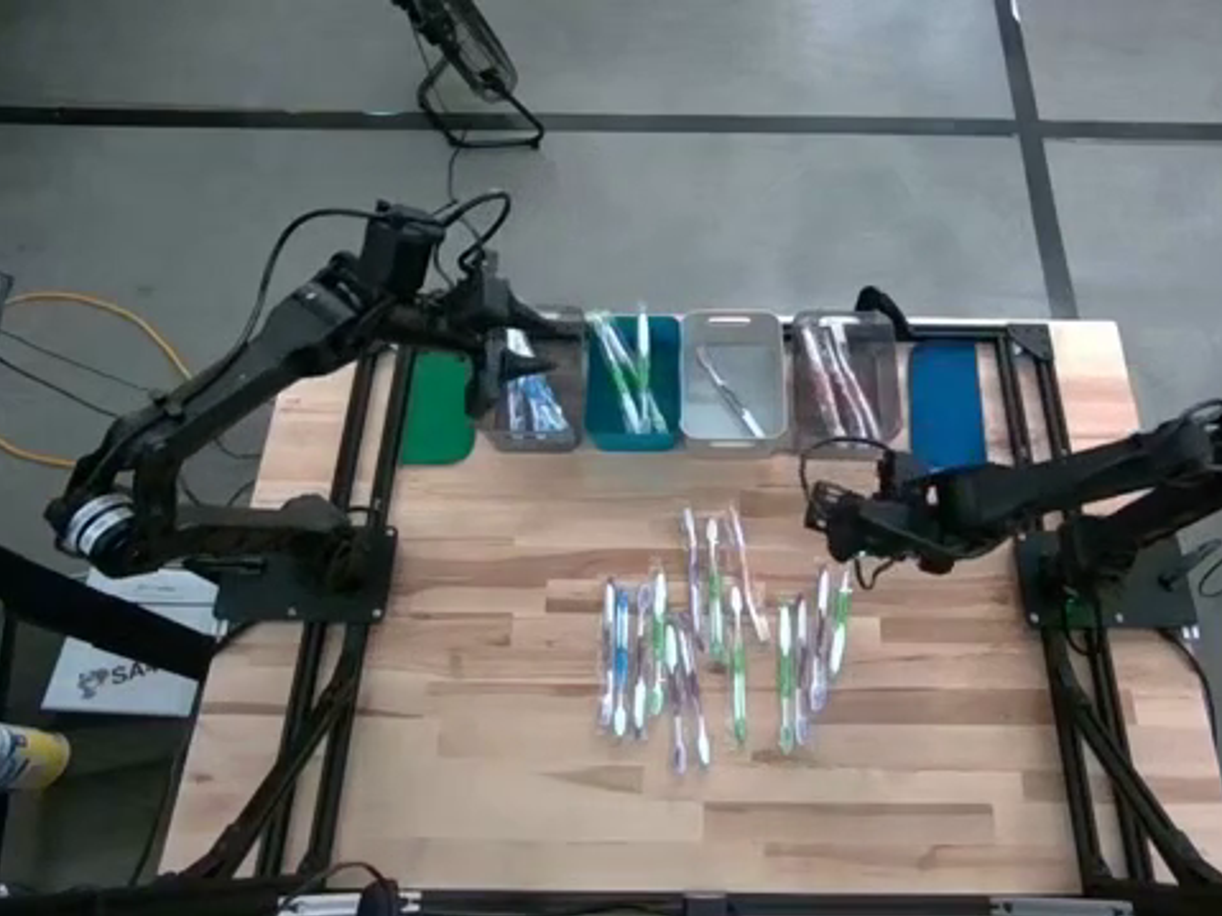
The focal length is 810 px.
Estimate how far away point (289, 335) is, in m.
0.722
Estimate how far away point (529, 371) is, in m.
0.889
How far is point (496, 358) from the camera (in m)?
0.845
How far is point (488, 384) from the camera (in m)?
0.819
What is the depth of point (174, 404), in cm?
67.4
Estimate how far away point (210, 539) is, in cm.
76.8
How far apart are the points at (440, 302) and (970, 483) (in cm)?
55.0
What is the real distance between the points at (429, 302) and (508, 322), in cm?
10.7
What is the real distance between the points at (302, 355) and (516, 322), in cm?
24.5
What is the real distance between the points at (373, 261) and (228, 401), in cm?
18.0
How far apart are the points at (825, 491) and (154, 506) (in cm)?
63.4
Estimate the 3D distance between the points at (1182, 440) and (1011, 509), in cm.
14.6
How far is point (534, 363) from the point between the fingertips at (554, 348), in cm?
4.3
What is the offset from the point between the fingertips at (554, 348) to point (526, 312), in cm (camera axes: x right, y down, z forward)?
-2.8, -3.7, -1.9
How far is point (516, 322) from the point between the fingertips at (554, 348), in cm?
5.0
